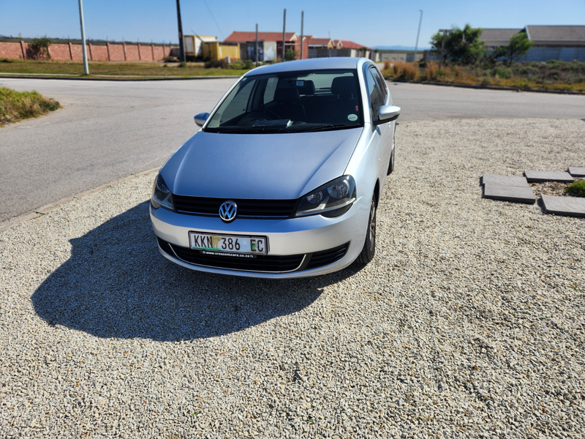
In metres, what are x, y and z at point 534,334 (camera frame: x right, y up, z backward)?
(1.66, -0.78, -2.71)

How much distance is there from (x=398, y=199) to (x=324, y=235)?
2682 millimetres

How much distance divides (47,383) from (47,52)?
50.1 meters

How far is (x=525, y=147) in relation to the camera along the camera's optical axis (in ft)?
25.8

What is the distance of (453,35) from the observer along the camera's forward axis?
44969mm

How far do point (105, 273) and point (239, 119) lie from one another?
2.00 metres

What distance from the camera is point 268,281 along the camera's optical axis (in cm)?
347

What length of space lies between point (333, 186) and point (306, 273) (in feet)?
2.23

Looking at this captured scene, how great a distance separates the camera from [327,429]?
6.77 ft

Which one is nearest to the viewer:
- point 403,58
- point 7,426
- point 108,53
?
point 7,426

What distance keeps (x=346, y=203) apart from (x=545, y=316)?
166 cm

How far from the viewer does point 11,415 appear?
218cm

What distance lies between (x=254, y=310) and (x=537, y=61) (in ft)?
205

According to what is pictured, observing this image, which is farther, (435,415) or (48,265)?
(48,265)

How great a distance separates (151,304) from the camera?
3135 mm

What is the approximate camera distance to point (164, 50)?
2287 inches

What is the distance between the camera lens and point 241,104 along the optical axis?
4414mm

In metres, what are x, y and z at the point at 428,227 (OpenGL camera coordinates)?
(1.51, -0.09, -4.39)

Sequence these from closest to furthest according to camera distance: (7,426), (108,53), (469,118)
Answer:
(7,426)
(469,118)
(108,53)

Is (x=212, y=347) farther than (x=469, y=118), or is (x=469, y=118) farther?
(x=469, y=118)

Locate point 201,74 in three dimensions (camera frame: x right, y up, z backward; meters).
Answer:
(-6.62, 10.56, -28.81)

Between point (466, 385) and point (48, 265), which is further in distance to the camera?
point (48, 265)

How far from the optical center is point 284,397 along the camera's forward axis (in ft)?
7.44
